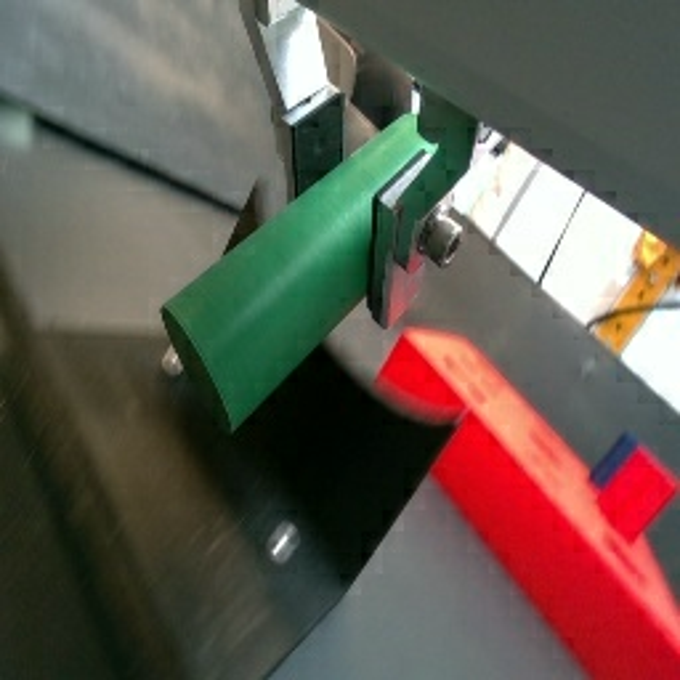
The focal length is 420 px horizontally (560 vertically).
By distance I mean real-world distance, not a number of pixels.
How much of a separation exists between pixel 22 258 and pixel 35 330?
0.044 metres

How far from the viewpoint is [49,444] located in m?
0.127

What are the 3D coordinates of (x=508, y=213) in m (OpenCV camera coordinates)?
(0.259, -0.139, 0.605)

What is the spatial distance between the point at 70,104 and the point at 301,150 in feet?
0.775

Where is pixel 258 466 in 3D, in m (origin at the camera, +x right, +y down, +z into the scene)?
(-0.031, 0.040, 0.174)

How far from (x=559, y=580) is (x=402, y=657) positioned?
0.155m

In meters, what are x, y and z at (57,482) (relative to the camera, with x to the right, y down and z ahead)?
(-0.082, 0.032, 0.122)

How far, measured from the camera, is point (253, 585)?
5.28 inches

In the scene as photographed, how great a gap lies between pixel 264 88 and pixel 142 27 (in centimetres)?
16.6

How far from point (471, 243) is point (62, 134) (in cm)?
47.9

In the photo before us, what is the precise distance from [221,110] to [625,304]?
0.533 meters

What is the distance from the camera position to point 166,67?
1.171 feet

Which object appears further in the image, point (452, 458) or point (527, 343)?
point (527, 343)

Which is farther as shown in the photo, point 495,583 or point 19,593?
point 495,583

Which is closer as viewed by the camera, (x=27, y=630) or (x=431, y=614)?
(x=27, y=630)

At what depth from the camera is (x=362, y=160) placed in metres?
0.135

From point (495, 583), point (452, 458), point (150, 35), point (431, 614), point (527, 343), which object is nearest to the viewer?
point (431, 614)

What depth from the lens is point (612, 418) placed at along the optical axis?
0.486 meters

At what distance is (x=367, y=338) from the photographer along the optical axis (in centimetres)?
43.9

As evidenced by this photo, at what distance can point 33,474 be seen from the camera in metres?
0.121

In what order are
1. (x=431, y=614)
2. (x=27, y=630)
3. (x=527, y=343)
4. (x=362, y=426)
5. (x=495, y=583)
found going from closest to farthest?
(x=27, y=630) < (x=362, y=426) < (x=431, y=614) < (x=495, y=583) < (x=527, y=343)

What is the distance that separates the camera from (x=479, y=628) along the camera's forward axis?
0.215 metres

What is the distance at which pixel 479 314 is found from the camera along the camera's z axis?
0.559m
